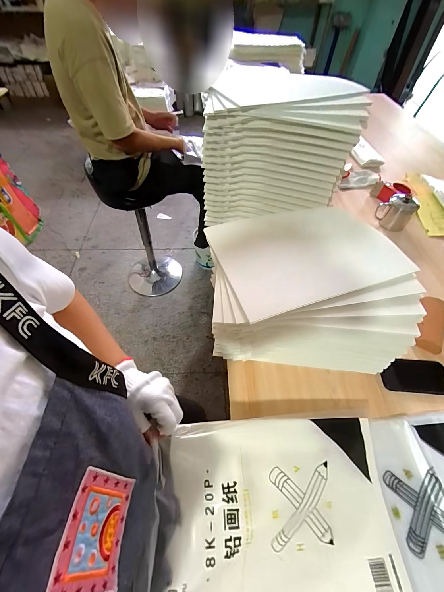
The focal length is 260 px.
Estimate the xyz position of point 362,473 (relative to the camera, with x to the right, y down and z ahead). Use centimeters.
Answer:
(25.1, 31.8, 46.2)

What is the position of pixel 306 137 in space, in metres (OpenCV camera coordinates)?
(0.215, -0.403, 0.657)

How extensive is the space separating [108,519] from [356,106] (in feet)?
2.999

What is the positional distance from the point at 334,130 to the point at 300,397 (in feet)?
2.139

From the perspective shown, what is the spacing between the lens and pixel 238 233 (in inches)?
22.87

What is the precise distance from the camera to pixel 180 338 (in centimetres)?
159.6

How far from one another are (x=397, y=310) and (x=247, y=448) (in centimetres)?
36.9

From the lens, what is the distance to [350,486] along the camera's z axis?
1.474 feet

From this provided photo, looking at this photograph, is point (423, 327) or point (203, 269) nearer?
point (423, 327)

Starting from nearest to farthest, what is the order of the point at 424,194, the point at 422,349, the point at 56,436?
the point at 56,436 < the point at 422,349 < the point at 424,194

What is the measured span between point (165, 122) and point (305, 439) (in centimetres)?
137.1

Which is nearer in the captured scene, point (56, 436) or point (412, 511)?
point (56, 436)

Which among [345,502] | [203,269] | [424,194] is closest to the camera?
[345,502]

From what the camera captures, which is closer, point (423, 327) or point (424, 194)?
point (423, 327)

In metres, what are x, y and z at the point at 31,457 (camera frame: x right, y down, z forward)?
(-0.136, 0.115, 0.184)

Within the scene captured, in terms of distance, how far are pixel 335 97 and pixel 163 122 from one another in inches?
32.99

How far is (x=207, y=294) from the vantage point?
180.3 centimetres

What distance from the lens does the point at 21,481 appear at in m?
0.175

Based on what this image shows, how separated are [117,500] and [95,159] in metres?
1.239

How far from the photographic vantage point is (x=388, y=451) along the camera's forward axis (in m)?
0.505

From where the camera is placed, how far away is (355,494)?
445 mm

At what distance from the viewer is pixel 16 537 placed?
16.7 cm

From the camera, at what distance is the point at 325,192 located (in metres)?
0.750
